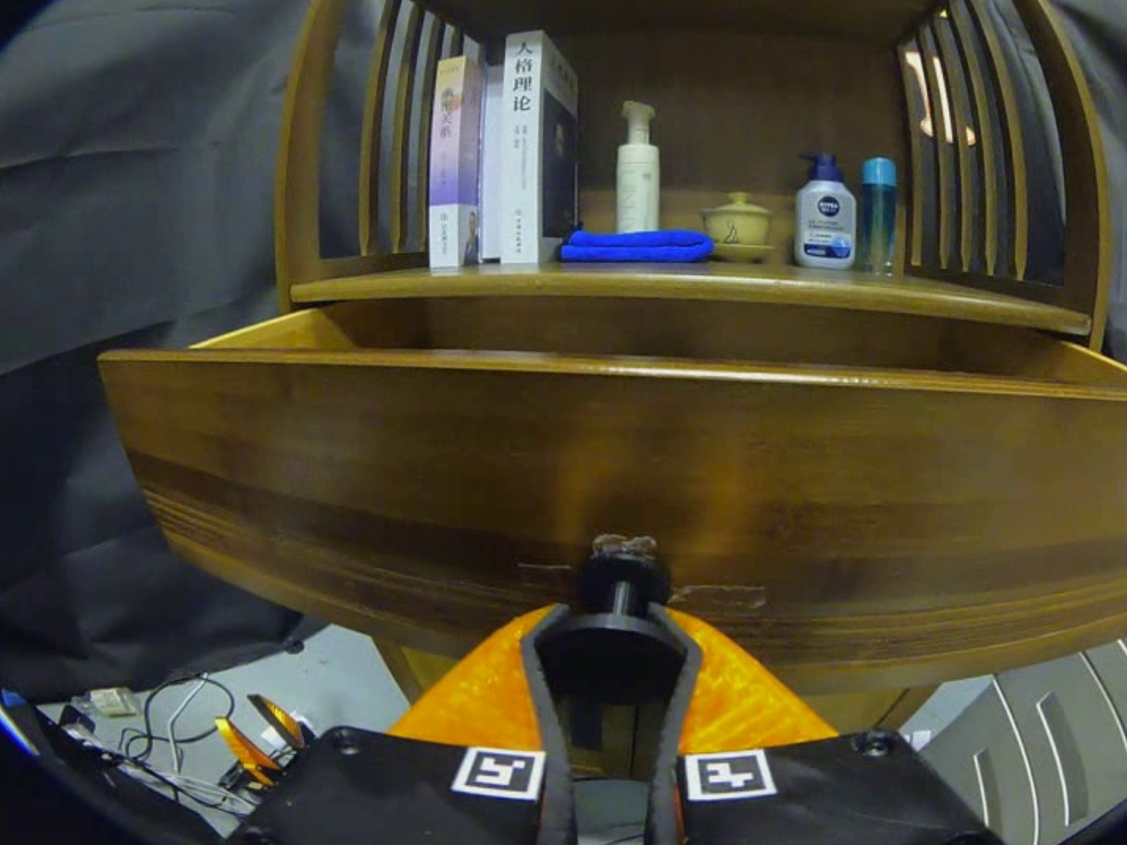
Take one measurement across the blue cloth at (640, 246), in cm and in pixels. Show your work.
Actual size ≈ 13.1 cm
Edge pixels: (562, 246), (712, 246)
Size in the image = 712 − 562 = 150 px
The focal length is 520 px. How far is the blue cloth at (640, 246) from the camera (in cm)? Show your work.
Depth = focal length × actual size / size in the image = 520 × 13.1 / 150 = 45.4 cm
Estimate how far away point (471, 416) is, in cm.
13.4
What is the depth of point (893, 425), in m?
0.120
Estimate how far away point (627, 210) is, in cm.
46.9
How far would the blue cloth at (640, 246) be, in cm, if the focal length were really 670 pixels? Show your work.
Depth = focal length × actual size / size in the image = 670 × 13.1 / 150 = 58.5 cm
